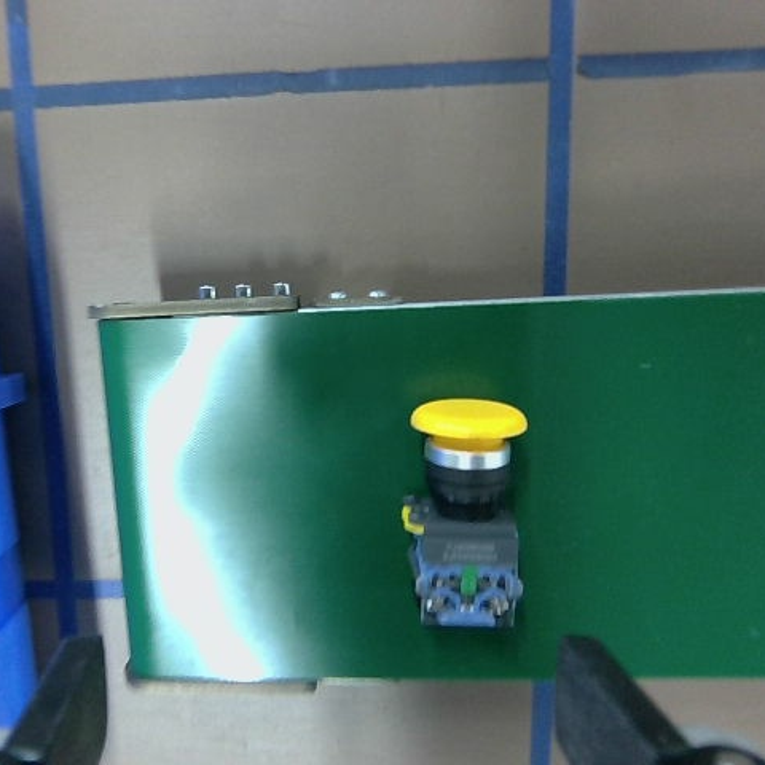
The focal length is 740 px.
measured depth of the yellow button	26.6 centimetres.
the yellow button overall length	4.1 centimetres.
